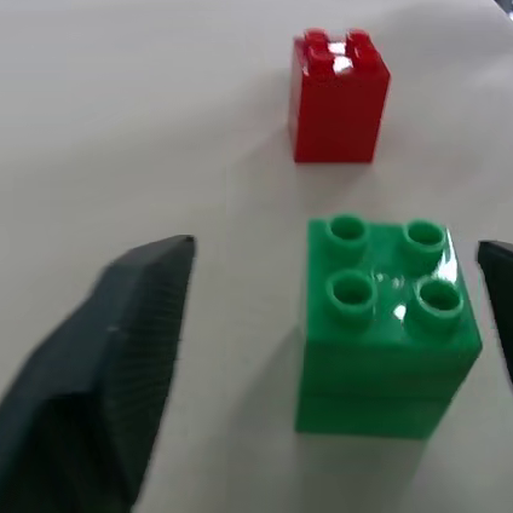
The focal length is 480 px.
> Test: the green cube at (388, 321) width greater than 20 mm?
Yes
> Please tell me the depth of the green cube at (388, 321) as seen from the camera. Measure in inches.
3.5 in
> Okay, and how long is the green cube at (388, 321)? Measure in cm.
4.7 cm
